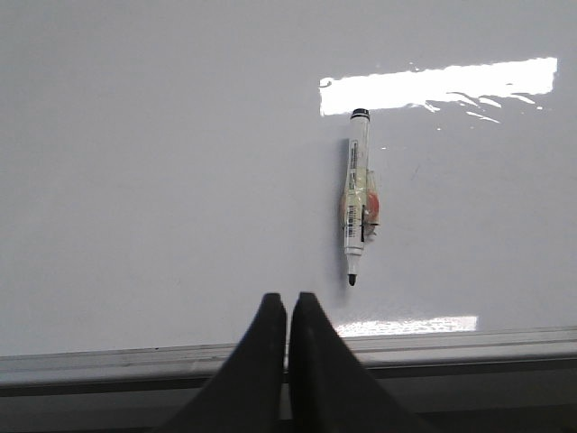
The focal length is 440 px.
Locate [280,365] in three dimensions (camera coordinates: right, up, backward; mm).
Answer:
(-2, -31, -84)

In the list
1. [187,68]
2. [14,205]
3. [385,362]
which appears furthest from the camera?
[187,68]

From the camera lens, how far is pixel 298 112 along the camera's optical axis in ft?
1.222

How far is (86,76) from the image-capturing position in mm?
386

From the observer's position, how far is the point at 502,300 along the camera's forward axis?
1.072ft

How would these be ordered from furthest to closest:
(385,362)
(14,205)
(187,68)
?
(187,68)
(14,205)
(385,362)

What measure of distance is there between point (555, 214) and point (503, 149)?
0.207 ft

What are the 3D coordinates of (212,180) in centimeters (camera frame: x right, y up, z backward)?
(-6.1, 1.4, -35.4)

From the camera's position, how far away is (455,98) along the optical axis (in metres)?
0.375

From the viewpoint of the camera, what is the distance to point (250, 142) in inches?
14.36

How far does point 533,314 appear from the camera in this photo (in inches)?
12.76

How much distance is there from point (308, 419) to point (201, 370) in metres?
0.251

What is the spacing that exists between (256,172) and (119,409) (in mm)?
194

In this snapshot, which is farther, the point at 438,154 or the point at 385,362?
the point at 438,154

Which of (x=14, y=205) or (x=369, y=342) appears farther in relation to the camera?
(x=14, y=205)

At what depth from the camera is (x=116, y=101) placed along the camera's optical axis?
378mm

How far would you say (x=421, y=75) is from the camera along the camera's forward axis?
0.382 meters

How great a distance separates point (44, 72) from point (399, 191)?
318 millimetres

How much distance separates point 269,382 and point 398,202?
0.290 m

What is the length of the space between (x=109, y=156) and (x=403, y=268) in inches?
9.76

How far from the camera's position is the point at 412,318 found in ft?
1.058

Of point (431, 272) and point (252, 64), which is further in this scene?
point (252, 64)

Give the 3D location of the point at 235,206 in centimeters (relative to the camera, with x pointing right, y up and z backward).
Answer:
(-4.2, -0.6, -34.7)
